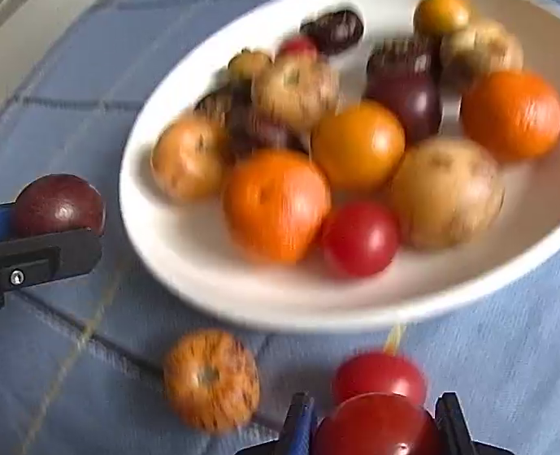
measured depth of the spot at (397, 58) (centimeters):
25.2
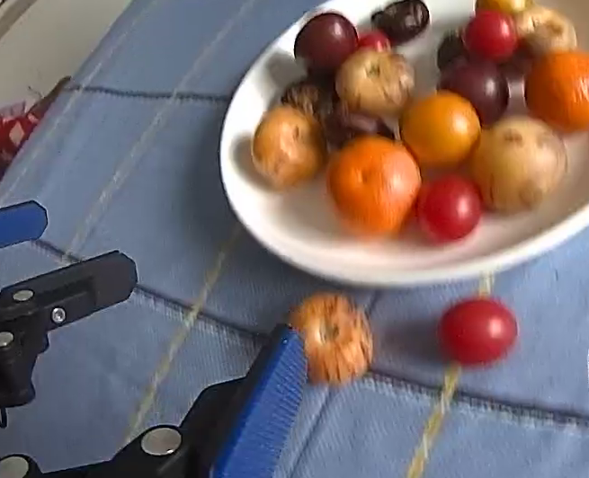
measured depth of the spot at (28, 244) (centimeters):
45.3
